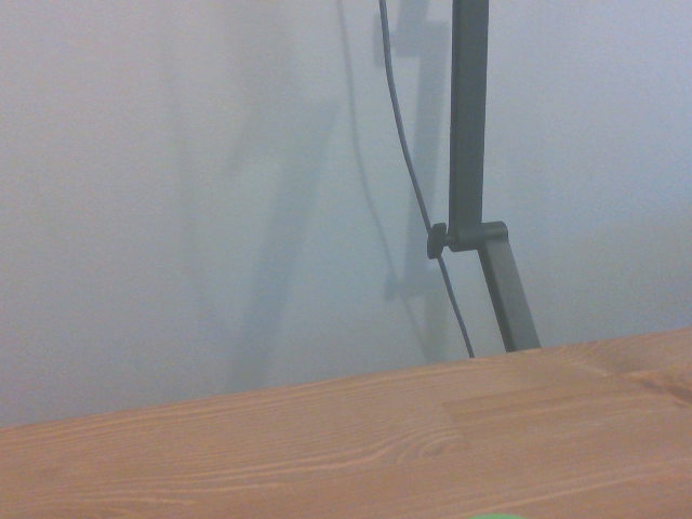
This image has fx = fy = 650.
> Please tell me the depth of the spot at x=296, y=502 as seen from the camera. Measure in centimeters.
36.3 centimeters or so.
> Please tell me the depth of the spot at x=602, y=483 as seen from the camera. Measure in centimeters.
It's about 38.8 centimeters away.
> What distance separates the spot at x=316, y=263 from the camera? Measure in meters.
0.786 meters.
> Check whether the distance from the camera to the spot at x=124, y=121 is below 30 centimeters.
no
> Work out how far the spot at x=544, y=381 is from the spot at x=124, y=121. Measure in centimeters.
Best guess: 46.7 centimeters.
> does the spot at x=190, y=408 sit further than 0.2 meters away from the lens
yes
